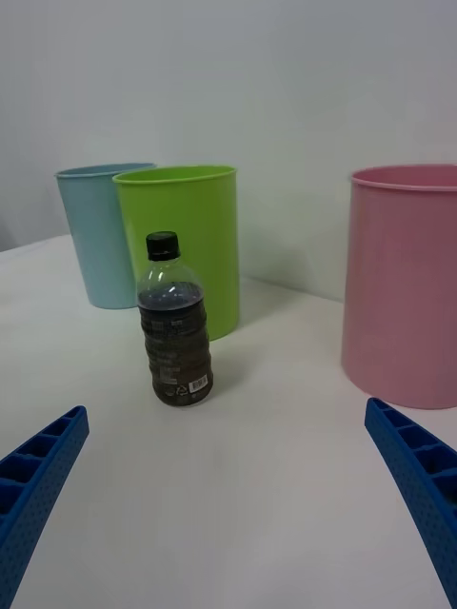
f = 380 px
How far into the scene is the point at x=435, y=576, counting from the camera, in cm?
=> 24.4 cm
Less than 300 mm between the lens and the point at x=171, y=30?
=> no
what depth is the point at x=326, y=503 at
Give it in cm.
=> 29.5 cm
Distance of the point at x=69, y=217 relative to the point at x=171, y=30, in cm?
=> 36.2 cm
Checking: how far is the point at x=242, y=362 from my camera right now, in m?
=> 0.481 m
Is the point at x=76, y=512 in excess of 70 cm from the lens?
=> no
